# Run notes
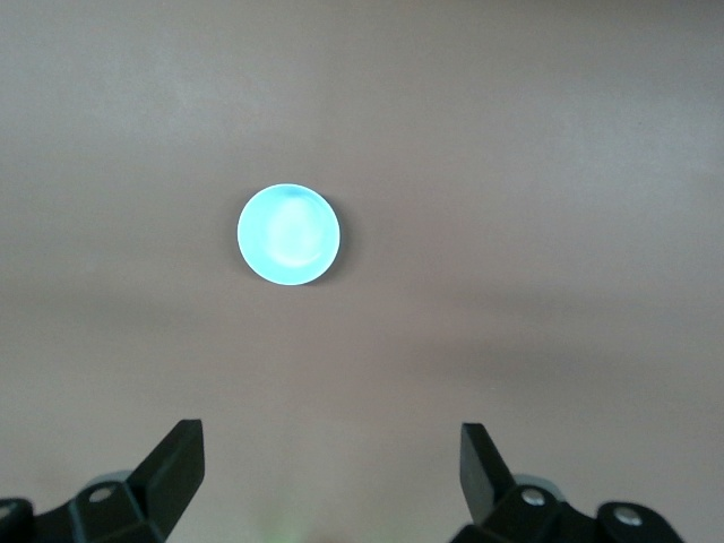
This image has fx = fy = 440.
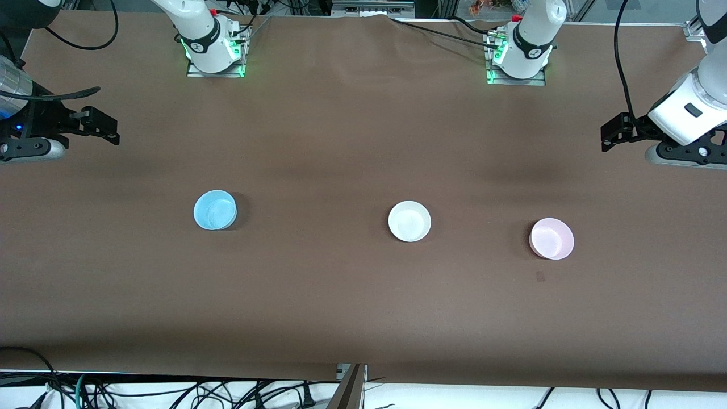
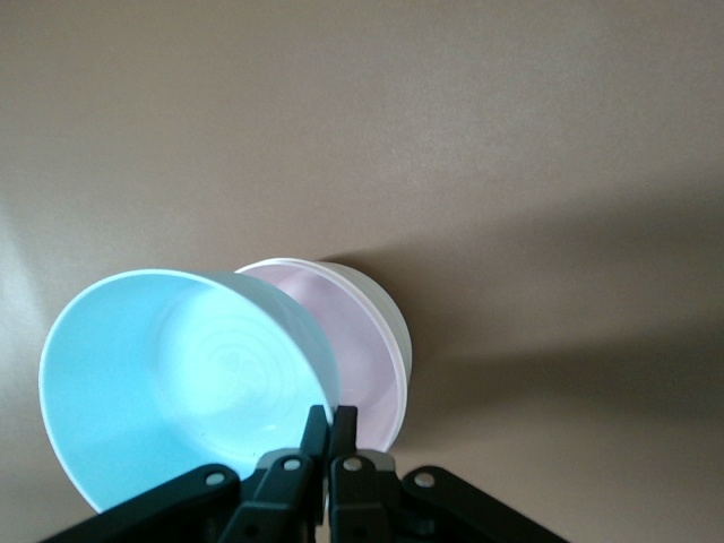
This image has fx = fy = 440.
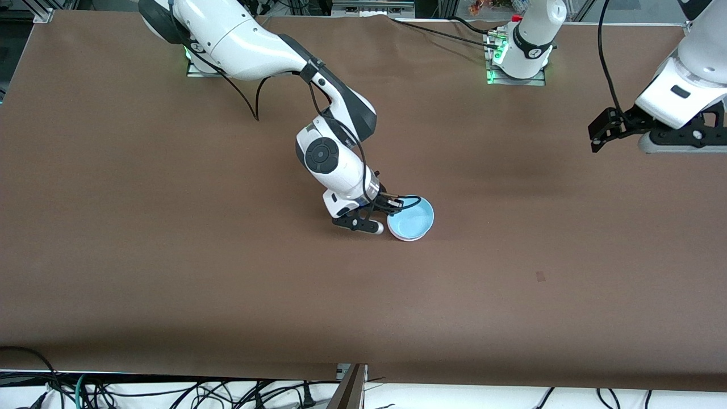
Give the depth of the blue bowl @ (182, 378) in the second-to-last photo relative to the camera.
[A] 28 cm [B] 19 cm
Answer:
B
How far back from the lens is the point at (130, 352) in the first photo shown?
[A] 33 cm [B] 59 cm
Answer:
B
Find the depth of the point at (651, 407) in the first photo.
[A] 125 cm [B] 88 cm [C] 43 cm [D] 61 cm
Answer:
D
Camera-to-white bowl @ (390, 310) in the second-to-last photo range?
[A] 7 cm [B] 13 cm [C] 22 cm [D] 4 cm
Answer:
C
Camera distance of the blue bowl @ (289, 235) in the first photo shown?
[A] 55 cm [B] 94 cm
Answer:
A
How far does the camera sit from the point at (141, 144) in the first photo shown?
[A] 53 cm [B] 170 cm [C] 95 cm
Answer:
A
